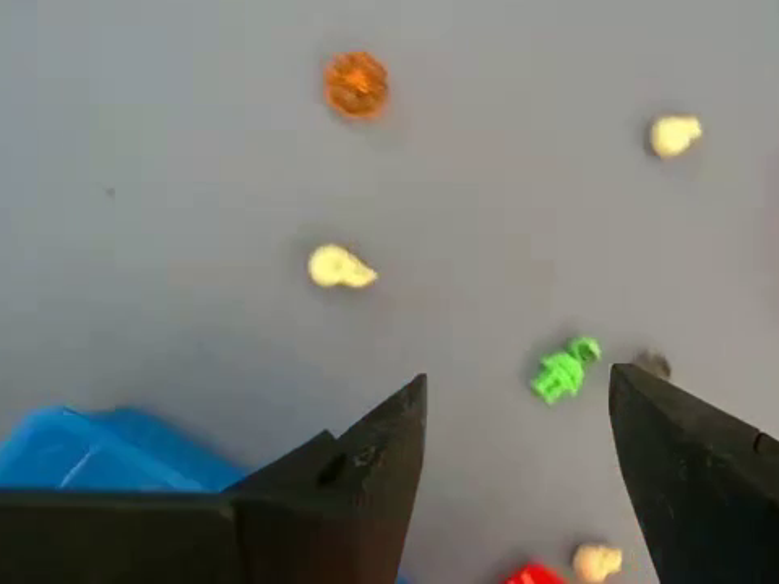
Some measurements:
Input: Please check if the small green plastic trinket near column 559, row 372's width goes beyond 1.6 in.
(1) Yes
(2) No
Output: (2) No
Input: distance camera the grey table near column 145, row 146
(1) 2.3 in
(2) 1.3 in
(3) 4.0 in
(4) 7.1 in
Output: (4) 7.1 in
Input: Please tell me how long the small green plastic trinket near column 559, row 372 is.
(1) 1.4 in
(2) 0.9 in
(3) 2.1 in
(4) 0.6 in
Output: (1) 1.4 in
Input: Find the real distance, not the image one, between the small green plastic trinket near column 559, row 372 and the grey table near column 145, row 146.
(1) 7.2 in
(2) 4.7 in
Output: (1) 7.2 in
Input: Find the depth of the small green plastic trinket near column 559, row 372.
(1) 18.5 in
(2) 26.2 in
(3) 9.2 in
(4) 13.0 in
Output: (3) 9.2 in
